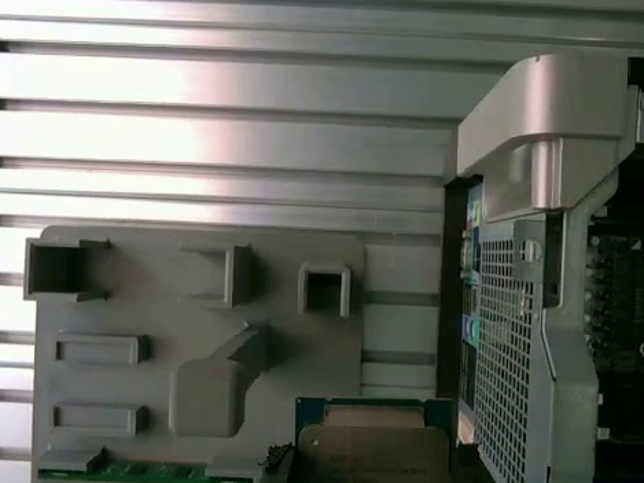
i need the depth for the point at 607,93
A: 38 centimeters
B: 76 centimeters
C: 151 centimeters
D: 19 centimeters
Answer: D: 19 centimeters
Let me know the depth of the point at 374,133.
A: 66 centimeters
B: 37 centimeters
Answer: B: 37 centimeters
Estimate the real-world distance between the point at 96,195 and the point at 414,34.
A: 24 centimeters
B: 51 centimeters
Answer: A: 24 centimeters
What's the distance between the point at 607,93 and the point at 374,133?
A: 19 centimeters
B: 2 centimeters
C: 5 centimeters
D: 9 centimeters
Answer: A: 19 centimeters
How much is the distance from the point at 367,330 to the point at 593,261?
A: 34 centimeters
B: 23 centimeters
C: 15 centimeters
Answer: C: 15 centimeters
